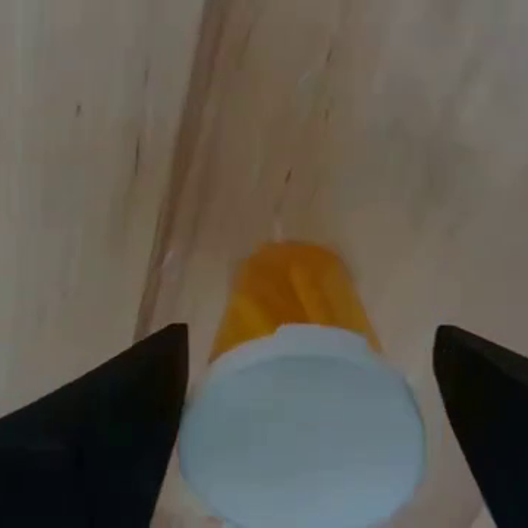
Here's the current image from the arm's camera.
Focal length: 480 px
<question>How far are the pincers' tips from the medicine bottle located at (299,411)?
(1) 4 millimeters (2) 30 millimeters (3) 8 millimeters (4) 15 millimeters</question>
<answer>2</answer>
